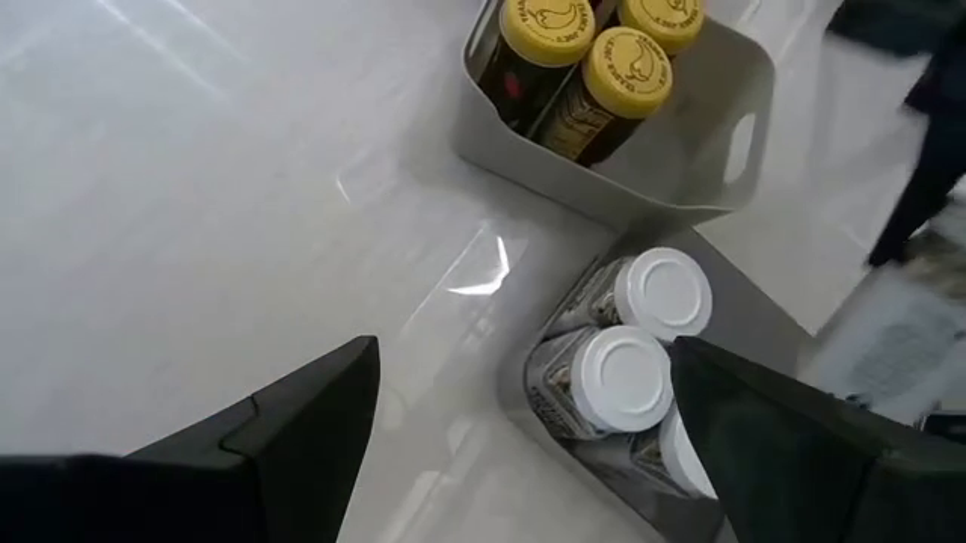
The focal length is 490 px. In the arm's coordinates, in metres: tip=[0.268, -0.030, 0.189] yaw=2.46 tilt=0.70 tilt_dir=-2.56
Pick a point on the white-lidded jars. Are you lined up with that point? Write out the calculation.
White-lidded jars: pixel (627, 376)
Spot straight below the gripper: (423, 405)
Gap right in the picture ≈ 0.073 m
Gap up in the picture ≈ 0.007 m
Picture right, in the arm's axes = (cos(yaw), sin(yaw)) = (cos(2.46), sin(2.46)) = (-0.777, 0.630)
Picture up, in the arm's axes = (-sin(yaw), cos(yaw)) = (-0.630, -0.777)
Move = gap right * picture right + gap up * picture up = 0.073 * (-0.777, 0.630) + 0.007 * (-0.630, -0.777) = (-0.061, 0.041) m
Goal = tip + move = (0.268, -0.030) + (-0.061, 0.041) = (0.207, 0.011) m
Length of the move = sqrt((-0.061)^2 + 0.041^2) = 0.073 m
Lined up (within 0.02 m)? 0.073 >= 0.02, so no
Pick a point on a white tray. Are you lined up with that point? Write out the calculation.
White tray: pixel (634, 172)
Spot straight below the gripper: (423, 405)
Gap right in the picture ≈ 0.153 m
Gap up in the picture ≈ 0.173 m
Picture right, in the arm's axes = (cos(yaw), sin(yaw)) = (cos(2.46), sin(2.46)) = (-0.777, 0.630)
Picture up, in the arm's axes = (-sin(yaw), cos(yaw)) = (-0.630, -0.777)
Move = gap right * picture right + gap up * picture up = 0.153 * (-0.777, 0.630) + 0.173 * (-0.630, -0.777) = (-0.228, -0.038) m
Goal = tip + move = (0.268, -0.030) + (-0.228, -0.038) = (0.040, -0.068) m
Length of the move = sqrt((-0.228)^2 + (-0.038)^2) = 0.231 m
Lined up (within 0.02 m)? 0.231 >= 0.02, so no
